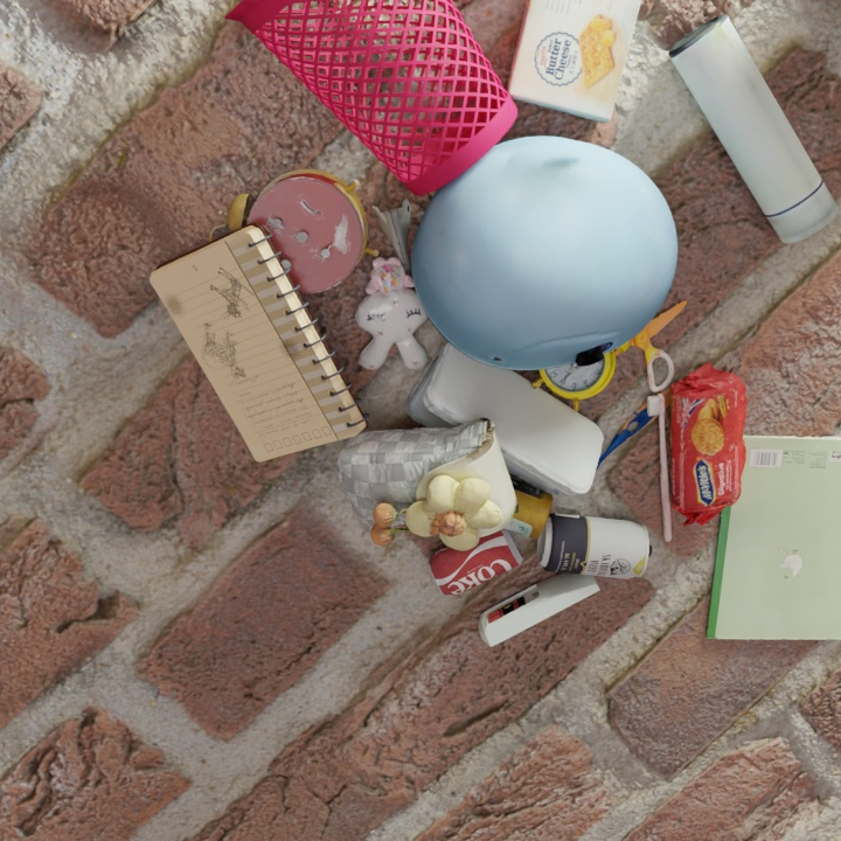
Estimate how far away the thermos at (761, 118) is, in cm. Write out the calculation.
Edges: (695, 30), (813, 233)
Real size across the line of sight ≈ 23.4 cm
Size in the image = sqrt((813 - 695)^2 + (233 - 30)^2) = 235 px
Focal length ≈ 1070 px
Depth = focal length * real size / size in the image = 1070 * 23.4 / 235 = 106.5 cm
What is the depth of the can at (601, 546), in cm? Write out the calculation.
Edges: (538, 542), (651, 551)
Real size across the line of sight ≈ 12.6 cm
Size in the image = sqrt((651 - 538)^2 + (551 - 542)^2) = 113 px
Depth = focal length * real size / size in the image = 1070 * 12.6 / 113 = 119.3 cm
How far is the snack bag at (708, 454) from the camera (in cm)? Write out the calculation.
Edges: (706, 363), (706, 523)
Real size across the line of sight ≈ 17.2 cm
Size in the image = 523 - 363 = 160 px
Depth = focal length * real size / size in the image = 1070 * 17.2 / 160 = 115.0 cm
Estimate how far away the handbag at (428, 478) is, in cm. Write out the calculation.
Edges: (341, 485), (513, 485)
Real size across the line of sight ≈ 17.0 cm
Size in the image = 513 - 341 = 172 px
Depth = focal length * real size / size in the image = 1070 * 17.0 / 172 = 105.8 cm
